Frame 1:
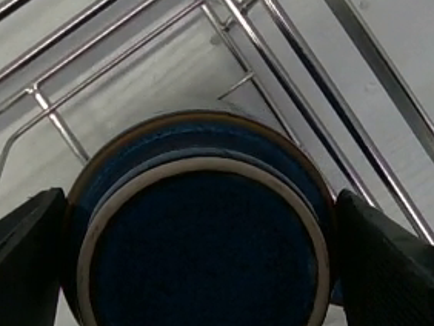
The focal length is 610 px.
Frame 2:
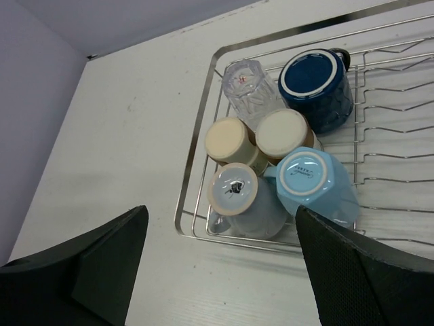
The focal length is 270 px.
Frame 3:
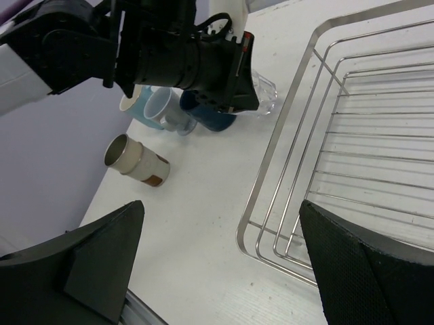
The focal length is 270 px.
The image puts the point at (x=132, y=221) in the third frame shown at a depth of 12.9 centimeters.
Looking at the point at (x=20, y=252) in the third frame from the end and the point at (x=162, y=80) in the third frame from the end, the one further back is the point at (x=162, y=80) in the third frame from the end.
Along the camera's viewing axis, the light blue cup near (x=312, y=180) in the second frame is 25.4 centimeters out.
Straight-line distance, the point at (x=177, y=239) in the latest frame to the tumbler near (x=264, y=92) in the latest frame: 30.3 centimeters.
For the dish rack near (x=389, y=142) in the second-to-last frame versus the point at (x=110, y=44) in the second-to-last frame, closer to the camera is the dish rack near (x=389, y=142) in the second-to-last frame.
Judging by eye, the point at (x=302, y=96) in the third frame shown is 45.2 centimeters from the camera.
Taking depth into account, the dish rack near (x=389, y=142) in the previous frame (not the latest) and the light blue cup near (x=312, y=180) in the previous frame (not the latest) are 18.6 centimeters apart.
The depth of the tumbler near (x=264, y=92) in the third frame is 42.6 centimeters.
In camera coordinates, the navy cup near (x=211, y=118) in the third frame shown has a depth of 50.9 centimeters.
